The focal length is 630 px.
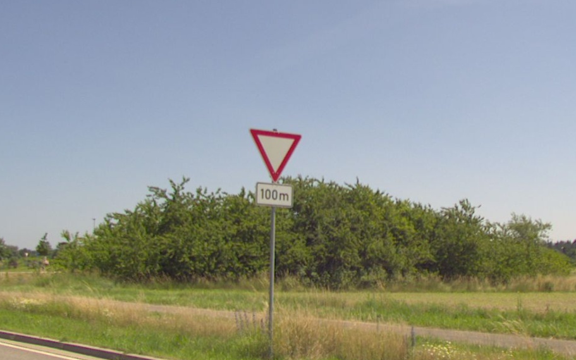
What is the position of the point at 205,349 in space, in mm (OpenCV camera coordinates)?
(-1343, 2662, 10075)

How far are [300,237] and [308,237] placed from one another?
117 centimetres

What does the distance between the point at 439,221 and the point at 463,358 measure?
46123 mm

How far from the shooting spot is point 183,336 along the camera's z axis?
1168 centimetres

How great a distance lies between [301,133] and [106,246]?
32.9 metres

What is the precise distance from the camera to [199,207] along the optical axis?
43600 millimetres

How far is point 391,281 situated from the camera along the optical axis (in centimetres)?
4465

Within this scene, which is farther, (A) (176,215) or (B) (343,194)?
(B) (343,194)

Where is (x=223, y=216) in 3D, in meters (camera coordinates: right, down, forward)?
(-4.53, 2.50, 44.97)

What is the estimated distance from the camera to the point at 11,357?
10776mm

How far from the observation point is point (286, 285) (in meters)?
41.1

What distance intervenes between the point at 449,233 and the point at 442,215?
7.64 feet

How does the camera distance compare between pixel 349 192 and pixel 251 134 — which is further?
pixel 349 192

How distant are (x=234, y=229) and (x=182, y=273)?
21.2ft

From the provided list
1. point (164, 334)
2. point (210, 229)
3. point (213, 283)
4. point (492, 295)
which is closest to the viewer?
point (164, 334)

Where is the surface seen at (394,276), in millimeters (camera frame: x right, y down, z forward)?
(7511, 6543, 43708)

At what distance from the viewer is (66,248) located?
4231cm

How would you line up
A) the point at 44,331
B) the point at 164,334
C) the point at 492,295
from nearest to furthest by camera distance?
the point at 164,334 → the point at 44,331 → the point at 492,295

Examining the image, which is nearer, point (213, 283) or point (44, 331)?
point (44, 331)

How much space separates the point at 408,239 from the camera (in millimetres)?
47872

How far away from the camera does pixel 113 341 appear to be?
1180cm

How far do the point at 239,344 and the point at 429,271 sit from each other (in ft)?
139

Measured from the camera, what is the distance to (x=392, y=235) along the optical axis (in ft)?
153
